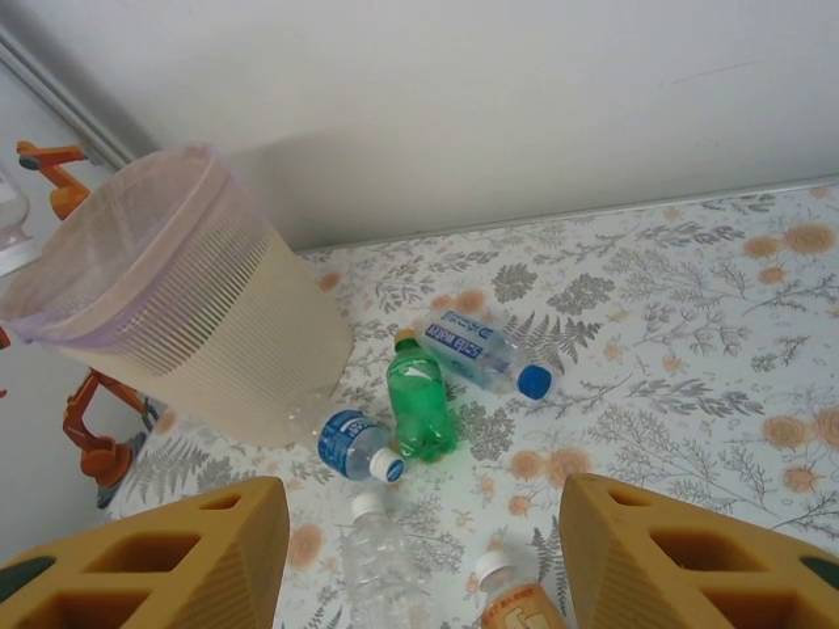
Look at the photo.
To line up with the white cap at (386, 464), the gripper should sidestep left.
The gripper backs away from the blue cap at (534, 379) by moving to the left.
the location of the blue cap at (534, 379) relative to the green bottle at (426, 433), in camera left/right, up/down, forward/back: 10 cm right, 5 cm up and 0 cm back
